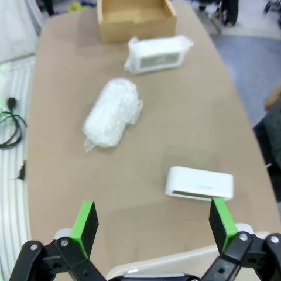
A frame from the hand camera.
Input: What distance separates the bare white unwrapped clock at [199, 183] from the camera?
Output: 0.397 m
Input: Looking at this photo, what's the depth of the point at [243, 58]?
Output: 1.893 m
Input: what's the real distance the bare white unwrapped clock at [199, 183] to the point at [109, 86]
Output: 0.289 m
